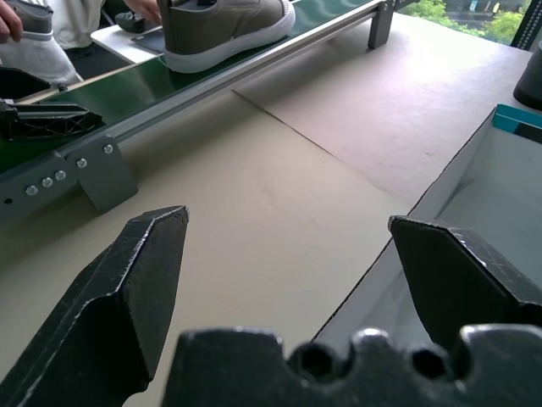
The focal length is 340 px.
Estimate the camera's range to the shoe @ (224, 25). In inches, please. 12.3
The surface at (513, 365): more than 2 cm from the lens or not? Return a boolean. True
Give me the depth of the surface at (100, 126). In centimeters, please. 25.8
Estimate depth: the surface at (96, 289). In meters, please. 0.059
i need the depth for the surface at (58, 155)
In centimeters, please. 23.4
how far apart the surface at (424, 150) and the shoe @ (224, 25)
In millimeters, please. 218
